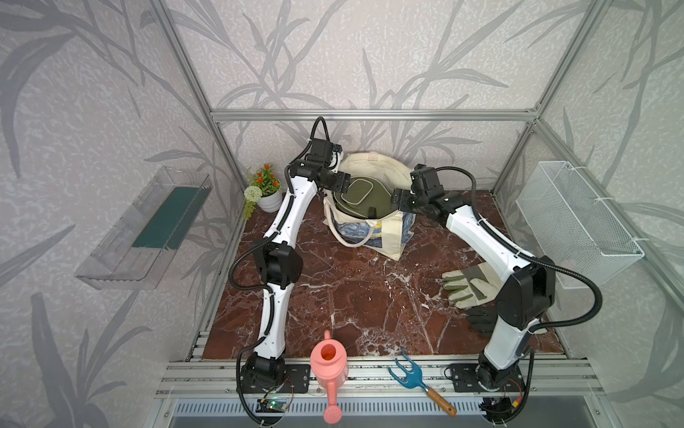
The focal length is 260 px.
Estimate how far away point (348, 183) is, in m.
0.847
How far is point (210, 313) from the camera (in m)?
0.897
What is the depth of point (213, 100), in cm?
93.2
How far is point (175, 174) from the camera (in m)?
0.784
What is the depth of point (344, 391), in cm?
74.9
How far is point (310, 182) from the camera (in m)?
0.648
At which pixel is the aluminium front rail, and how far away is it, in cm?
(570, 374), 76.9 cm
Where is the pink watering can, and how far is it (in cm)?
(329, 367), 66.9 cm
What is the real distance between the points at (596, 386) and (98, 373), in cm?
126.7
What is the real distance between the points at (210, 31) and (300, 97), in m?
0.307
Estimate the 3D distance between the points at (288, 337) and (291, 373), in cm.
10.7
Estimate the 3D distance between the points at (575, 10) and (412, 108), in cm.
50.9
